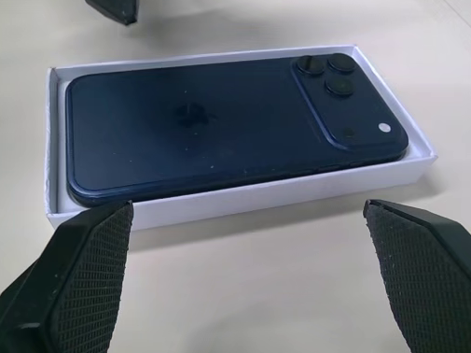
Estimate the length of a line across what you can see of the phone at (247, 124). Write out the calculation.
True size ≈ 16.4 cm
Edges: (66, 142), (391, 111)
Size in pixels = √((391 - 66)² + (142 - 111)²) = 326 px
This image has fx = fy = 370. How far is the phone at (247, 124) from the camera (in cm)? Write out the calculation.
Depth = focal length × true size / size in pixels = 370 × 16.4 / 326 = 18.6 cm
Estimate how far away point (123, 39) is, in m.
0.247
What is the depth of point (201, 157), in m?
0.165
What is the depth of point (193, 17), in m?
0.269
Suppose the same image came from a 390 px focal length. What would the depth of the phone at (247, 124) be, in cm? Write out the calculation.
Depth = focal length × true size / size in pixels = 390 × 16.4 / 326 = 19.6 cm
